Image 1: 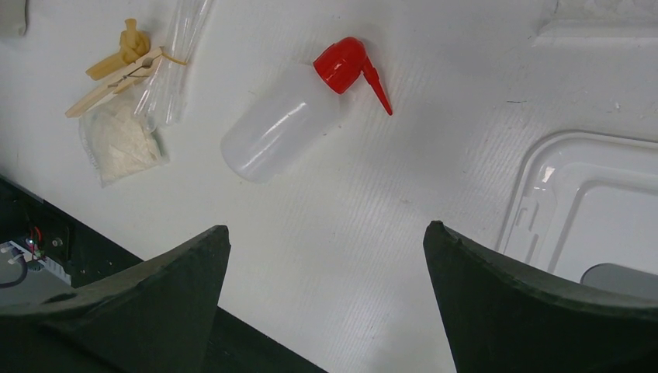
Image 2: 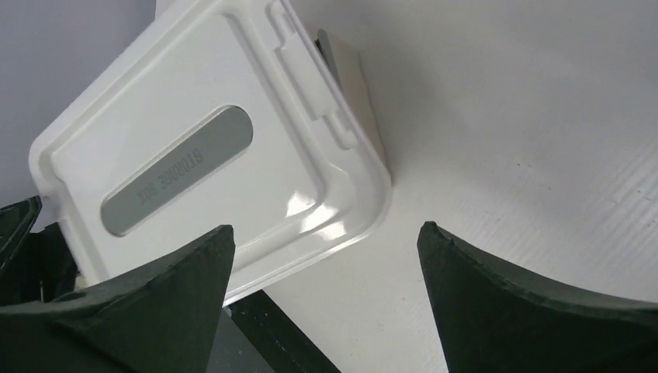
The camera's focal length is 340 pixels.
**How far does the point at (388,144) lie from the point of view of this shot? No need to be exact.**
approx. 351 mm

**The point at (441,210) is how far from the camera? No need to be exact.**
approx. 330 mm

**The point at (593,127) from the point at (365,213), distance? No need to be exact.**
approx. 192 mm

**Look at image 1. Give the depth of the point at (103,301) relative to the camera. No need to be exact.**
approx. 70 mm

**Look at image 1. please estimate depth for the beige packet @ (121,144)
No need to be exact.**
approx. 379 mm

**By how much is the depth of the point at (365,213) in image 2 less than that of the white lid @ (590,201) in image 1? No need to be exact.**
48 mm

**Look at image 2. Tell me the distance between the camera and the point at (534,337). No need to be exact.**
approx. 65 mm

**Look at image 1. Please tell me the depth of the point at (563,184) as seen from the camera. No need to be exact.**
approx. 252 mm

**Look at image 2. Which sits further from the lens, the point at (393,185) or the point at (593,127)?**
the point at (393,185)

